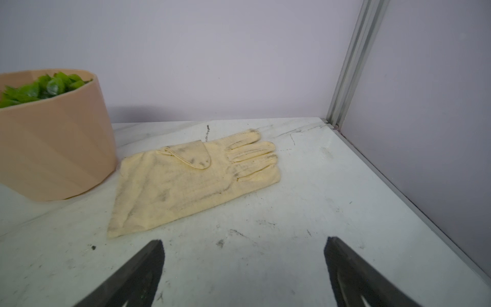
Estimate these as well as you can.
| proximity winner the soiled cream glove vs the potted plant | The potted plant |
| Distance (the potted plant at pixel (53, 138), the soiled cream glove at pixel (191, 183)) | 148 mm |
| the soiled cream glove longest visible dimension | 246 mm |
